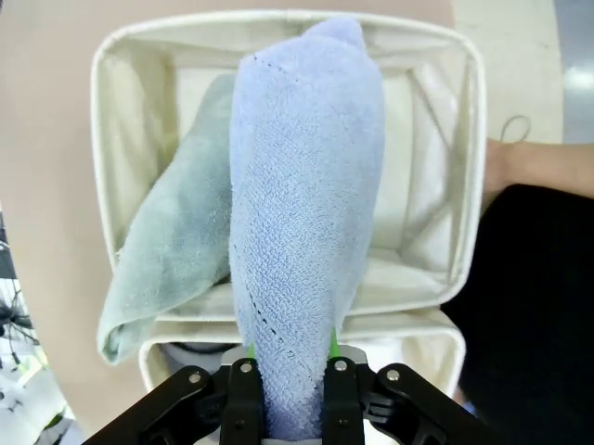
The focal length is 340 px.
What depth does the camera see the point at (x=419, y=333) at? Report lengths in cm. roughly 24.9 centimetres
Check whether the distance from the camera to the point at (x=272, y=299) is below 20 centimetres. yes
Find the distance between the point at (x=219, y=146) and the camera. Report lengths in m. roughly 0.246 metres
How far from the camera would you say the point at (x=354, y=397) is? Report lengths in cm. roughly 8.9 centimetres
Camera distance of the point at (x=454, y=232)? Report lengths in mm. roughly 276 millimetres
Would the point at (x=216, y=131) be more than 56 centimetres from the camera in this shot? no
